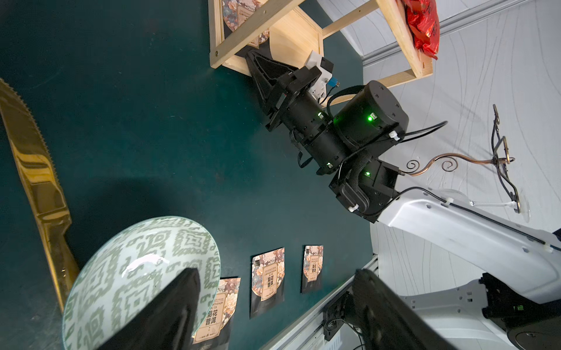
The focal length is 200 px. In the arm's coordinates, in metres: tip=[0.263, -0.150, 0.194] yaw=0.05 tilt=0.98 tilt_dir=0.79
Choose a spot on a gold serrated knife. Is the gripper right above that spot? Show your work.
Gold serrated knife: at (43, 201)
Where the gripper would land: (161, 234)
Offset right in the picture ~ -0.083 m
Offset up in the picture ~ 0.034 m
Picture right, in the arm's axes = (cos(yaw), sin(yaw)) = (cos(0.05), sin(0.05)) = (0.999, 0.050)
Picture up, in the arm's axes = (-sin(yaw), cos(yaw)) = (-0.050, 0.999)
Move = offset right * picture right + offset up * picture up = -0.083 * (0.999, 0.050) + 0.034 * (-0.050, 0.999) = (-0.085, 0.030) m
Goal = tip + move = (0.263, -0.150) + (-0.085, 0.030) = (0.178, -0.120) m
Length of the move = sqrt((-0.085)**2 + 0.030**2) = 0.090 m
Lined up (within 0.02 m)? 0.090 >= 0.02, so no
